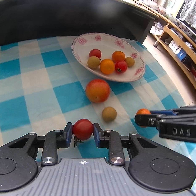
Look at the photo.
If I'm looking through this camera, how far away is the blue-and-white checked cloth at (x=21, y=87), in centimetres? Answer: ~19.6 cm
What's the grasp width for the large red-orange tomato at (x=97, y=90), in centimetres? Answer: ~4.2 cm
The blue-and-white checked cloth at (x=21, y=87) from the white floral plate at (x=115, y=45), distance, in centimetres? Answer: ~26.5 cm
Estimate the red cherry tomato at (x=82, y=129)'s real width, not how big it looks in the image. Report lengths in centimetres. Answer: ~2.6 cm
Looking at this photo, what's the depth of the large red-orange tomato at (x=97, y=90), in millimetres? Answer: ~185 mm
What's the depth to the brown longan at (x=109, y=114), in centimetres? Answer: ~18.2 cm
